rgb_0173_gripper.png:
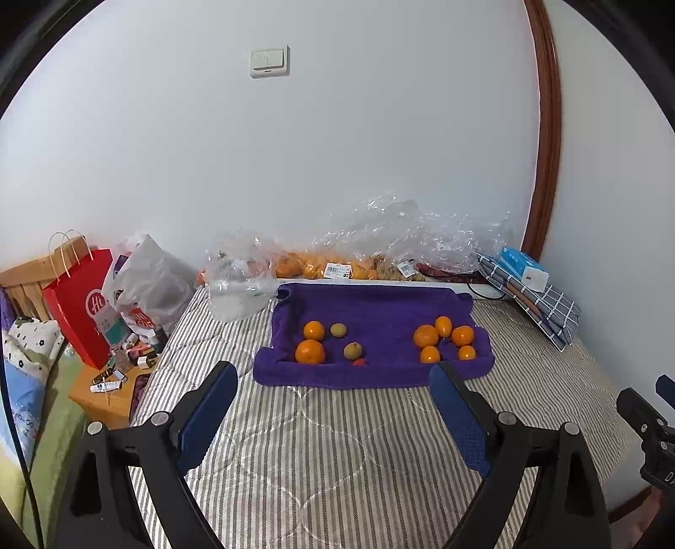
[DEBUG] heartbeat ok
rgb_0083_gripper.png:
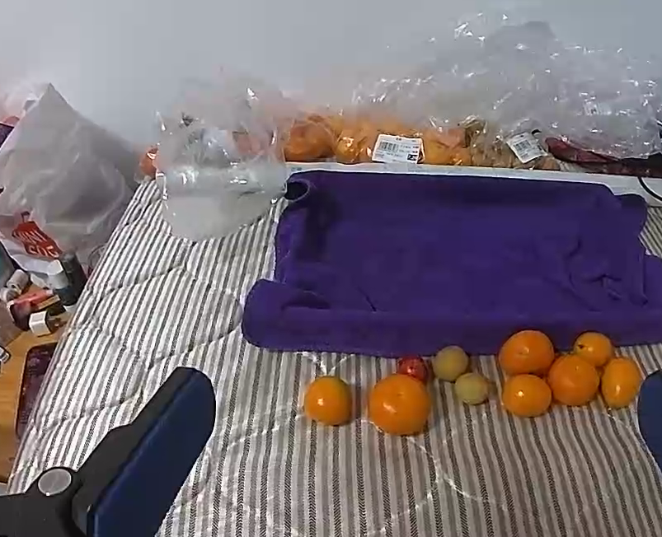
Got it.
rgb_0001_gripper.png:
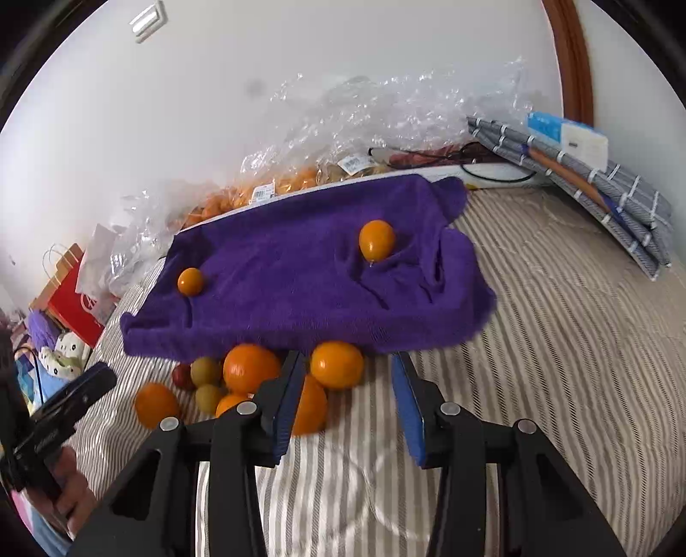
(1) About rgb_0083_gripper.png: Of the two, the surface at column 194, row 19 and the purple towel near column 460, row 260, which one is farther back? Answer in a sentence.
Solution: The surface at column 194, row 19 is the farther one.
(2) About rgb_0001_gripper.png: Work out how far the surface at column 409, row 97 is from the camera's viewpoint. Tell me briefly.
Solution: Estimated at 32.3 centimeters.
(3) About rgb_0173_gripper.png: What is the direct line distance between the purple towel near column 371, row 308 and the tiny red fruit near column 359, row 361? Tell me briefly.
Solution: About 15.7 centimeters, straight-line.
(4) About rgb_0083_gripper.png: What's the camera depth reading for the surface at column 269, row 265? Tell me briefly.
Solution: Approximately 48.3 centimeters.
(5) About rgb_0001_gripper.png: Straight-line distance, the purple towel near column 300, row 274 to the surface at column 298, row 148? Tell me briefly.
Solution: Just about 27.4 centimeters.
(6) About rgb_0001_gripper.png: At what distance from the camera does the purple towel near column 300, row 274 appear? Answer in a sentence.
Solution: It's about 24.9 centimeters away.
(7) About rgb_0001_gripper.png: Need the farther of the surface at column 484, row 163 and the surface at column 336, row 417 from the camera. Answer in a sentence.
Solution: I'd go with the surface at column 484, row 163.
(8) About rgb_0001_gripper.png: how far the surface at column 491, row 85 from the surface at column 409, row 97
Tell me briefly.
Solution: Roughly 16.6 centimeters in a straight line.
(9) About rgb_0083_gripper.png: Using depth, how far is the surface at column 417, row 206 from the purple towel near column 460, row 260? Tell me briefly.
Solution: Looks like 9.1 centimeters.
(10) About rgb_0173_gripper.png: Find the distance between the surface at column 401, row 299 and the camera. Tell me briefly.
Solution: Estimated at 50.3 centimeters.
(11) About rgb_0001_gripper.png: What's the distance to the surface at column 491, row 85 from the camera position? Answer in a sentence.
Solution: The surface at column 491, row 85 sits about 30.4 centimeters away.
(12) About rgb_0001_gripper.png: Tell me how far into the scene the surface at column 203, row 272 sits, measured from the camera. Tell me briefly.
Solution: Roughly 31.3 centimeters.
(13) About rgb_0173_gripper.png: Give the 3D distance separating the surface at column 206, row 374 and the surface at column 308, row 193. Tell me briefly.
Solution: Around 44.4 centimeters.
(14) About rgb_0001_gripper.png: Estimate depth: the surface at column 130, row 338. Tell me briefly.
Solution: Somewhere near 21.3 centimeters.
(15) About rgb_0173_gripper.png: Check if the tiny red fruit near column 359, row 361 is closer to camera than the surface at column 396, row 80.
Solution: Yep
